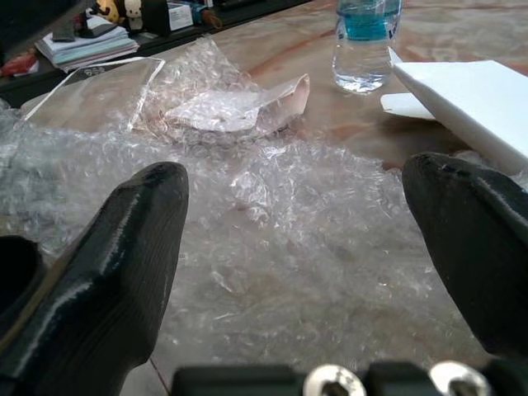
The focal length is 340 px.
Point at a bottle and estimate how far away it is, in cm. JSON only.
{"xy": [367, 22], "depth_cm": 23.8}
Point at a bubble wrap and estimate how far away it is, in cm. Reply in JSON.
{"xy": [305, 271], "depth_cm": 12.9}
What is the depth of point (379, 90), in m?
0.265
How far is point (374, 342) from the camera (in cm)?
11.0
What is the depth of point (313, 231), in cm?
13.3
